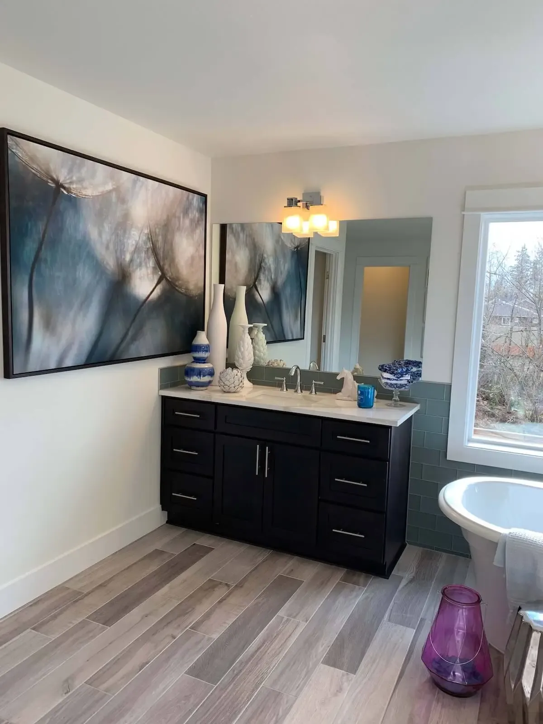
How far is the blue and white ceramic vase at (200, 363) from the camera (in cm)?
347.3
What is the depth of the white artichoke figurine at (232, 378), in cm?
338.1
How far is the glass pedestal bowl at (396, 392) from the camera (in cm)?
319.9
